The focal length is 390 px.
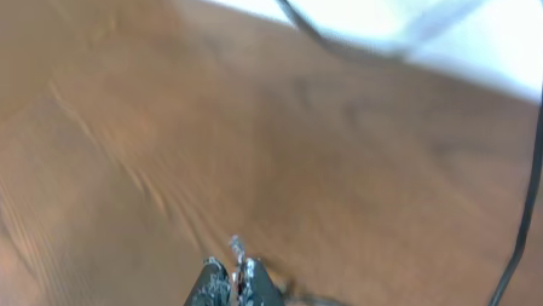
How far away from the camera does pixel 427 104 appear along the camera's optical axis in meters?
0.466

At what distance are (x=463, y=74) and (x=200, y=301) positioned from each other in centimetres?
47.7

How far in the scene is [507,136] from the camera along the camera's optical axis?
0.416 m

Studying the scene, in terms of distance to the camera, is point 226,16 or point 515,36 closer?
point 515,36

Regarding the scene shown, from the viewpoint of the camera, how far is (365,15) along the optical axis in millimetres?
517

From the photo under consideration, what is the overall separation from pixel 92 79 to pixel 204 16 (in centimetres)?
24.9

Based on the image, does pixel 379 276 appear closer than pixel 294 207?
Yes

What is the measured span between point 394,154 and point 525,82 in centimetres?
14.8

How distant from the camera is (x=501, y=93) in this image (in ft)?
1.462

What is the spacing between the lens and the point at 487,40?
16.76 inches

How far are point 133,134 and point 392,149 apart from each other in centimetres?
37.7

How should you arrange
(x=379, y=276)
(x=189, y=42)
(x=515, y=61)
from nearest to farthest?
(x=379, y=276)
(x=515, y=61)
(x=189, y=42)

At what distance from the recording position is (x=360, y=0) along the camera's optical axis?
1.651 ft

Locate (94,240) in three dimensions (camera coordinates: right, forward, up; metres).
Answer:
(-0.235, 0.496, -0.116)

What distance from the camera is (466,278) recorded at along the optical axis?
35.1 centimetres

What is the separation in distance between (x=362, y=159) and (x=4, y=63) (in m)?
0.705

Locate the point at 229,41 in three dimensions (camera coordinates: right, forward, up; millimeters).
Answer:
(-72, 653, 185)

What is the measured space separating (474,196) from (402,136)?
0.097 meters

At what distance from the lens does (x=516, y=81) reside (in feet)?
1.446

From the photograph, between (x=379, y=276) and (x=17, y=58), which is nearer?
(x=379, y=276)

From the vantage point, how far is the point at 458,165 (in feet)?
1.354

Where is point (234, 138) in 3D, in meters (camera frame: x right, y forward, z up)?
(-0.052, 0.525, 0.019)

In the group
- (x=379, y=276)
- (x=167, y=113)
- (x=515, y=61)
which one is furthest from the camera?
(x=167, y=113)
